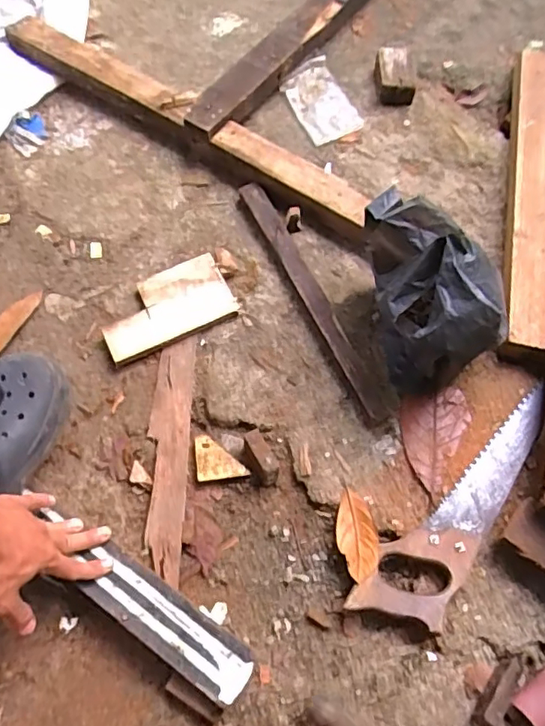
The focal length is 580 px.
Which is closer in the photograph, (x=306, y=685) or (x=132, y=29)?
(x=306, y=685)

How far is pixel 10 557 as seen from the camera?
48.7 centimetres

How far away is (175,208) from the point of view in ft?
2.811

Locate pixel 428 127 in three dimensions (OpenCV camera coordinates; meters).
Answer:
(0.250, -0.377, 0.933)

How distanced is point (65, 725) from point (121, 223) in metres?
0.632

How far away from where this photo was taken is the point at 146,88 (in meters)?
0.910

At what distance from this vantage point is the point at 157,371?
2.454 ft

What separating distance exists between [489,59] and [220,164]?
522 millimetres

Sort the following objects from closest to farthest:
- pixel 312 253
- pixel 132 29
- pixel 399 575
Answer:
pixel 399 575 → pixel 312 253 → pixel 132 29

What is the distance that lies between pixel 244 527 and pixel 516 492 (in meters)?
0.316

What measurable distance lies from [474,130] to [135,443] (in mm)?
718

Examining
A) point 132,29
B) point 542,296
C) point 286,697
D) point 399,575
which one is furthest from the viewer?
point 132,29

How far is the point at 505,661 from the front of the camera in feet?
1.939

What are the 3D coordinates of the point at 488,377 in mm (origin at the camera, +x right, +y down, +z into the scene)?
(273, 18, 738)

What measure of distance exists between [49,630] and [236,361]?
1.216ft

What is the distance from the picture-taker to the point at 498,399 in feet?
2.373

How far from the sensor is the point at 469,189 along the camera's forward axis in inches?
34.45

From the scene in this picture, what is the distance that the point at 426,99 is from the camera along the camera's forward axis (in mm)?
964

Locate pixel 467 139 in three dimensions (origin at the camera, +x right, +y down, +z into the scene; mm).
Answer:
(309, -355, 922)

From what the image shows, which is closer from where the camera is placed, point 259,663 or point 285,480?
point 259,663

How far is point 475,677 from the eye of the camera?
583mm

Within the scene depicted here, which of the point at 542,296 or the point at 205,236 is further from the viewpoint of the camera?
the point at 205,236

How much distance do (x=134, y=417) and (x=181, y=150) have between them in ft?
1.428
